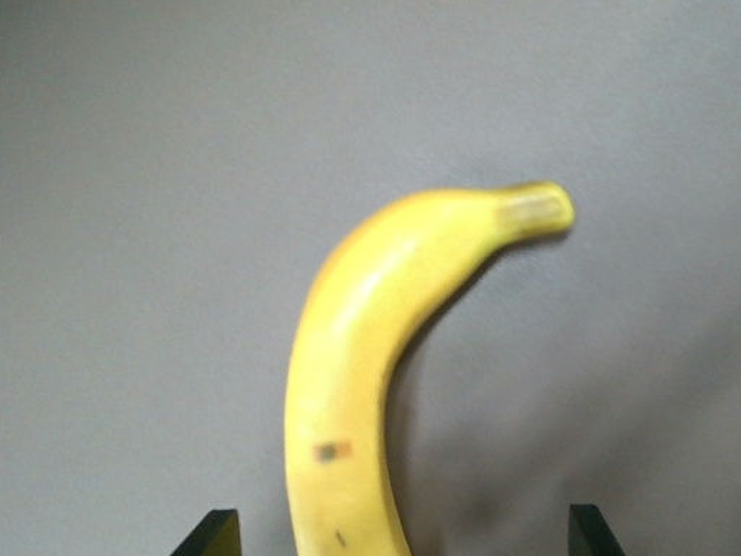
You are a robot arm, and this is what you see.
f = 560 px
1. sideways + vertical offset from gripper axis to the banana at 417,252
0.2 cm to the right, 7.9 cm up.
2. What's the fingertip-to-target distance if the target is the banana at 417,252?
8.0 cm.
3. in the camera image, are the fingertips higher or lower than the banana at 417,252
Lower.
